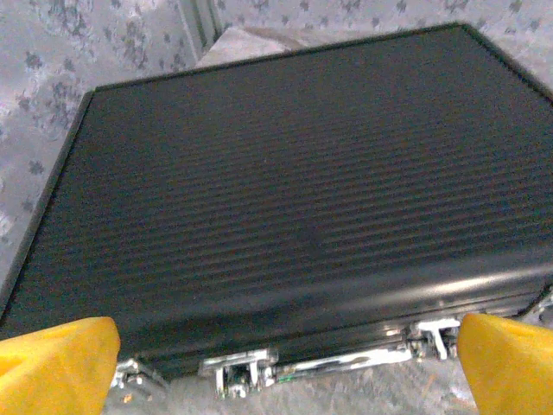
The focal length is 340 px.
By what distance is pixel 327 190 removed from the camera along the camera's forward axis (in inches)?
6.29

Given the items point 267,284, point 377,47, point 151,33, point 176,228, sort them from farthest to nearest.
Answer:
point 151,33
point 377,47
point 176,228
point 267,284

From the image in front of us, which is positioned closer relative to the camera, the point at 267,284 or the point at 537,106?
the point at 267,284

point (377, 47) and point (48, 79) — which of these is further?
point (48, 79)

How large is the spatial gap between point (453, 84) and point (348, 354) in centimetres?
16.5

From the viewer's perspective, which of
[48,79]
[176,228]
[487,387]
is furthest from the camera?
[48,79]

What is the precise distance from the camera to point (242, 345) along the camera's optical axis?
0.454 ft

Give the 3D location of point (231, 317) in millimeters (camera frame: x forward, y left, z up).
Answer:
(129, 19, -42)

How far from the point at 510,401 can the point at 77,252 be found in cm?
16.6

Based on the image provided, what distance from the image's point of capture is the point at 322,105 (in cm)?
20.3

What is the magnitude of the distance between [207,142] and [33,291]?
110mm

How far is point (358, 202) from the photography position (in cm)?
15.3

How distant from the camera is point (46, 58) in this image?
0.915 feet

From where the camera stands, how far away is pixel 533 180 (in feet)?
0.485

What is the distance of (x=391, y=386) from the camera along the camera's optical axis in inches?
6.57

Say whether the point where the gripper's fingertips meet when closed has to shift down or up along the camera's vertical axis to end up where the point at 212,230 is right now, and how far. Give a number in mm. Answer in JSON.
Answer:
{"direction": "up", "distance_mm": 25}

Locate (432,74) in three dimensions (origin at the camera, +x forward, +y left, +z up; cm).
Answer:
(20.9, -9.4, 8.3)

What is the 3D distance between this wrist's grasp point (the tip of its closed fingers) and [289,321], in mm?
37

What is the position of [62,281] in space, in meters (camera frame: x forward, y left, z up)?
(0.145, 0.094, -0.032)

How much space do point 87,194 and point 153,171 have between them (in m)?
0.036

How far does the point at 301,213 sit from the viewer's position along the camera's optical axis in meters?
0.153

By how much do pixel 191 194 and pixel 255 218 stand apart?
0.038m

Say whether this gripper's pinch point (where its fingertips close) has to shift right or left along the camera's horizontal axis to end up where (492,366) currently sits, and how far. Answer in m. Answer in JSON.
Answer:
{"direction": "right", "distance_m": 0.049}

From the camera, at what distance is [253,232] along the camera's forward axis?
14.9cm

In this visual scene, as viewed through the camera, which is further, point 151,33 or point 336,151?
point 151,33

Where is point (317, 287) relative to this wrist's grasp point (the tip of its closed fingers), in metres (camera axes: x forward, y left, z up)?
(0.036, -0.013, 0.005)

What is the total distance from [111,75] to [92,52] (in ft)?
0.096
